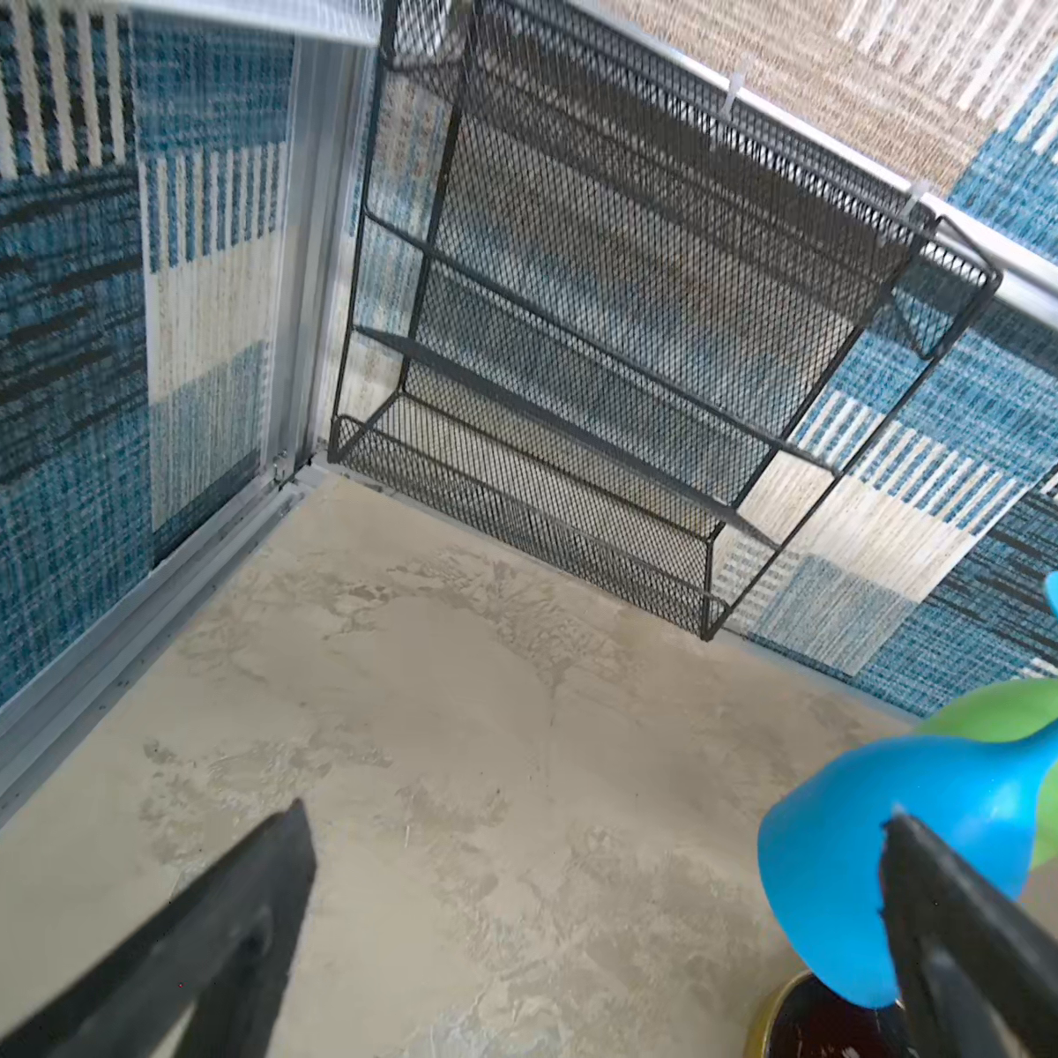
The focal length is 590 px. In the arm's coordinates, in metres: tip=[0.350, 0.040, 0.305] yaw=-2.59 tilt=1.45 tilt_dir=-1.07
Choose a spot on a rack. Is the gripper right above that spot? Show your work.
Rack: pixel (636, 266)
Going straight down, the gripper lands: below the image
Offset right in the image ≈ 0.044 m
Offset up in the image ≈ 0.444 m
Image right, in the arm's axes = (cos(yaw), sin(yaw)) = (cos(-2.59), sin(-2.59)) = (-0.852, -0.524)
Image up, in the arm's axes = (-sin(yaw), cos(yaw)) = (0.524, -0.852)
Move = offset right × image right + offset up × image up = 0.044 × (-0.852, -0.524) + 0.444 × (0.524, -0.852) = (0.195, -0.401) m
New position = tip + move = (0.350, 0.040) + (0.195, -0.401) = (0.545, -0.361) m
Distance to move = √(0.195² + (-0.401)²) = 0.446 m
Lined up (within 0.02 m)? 0.446 ≥ 0.02, so no
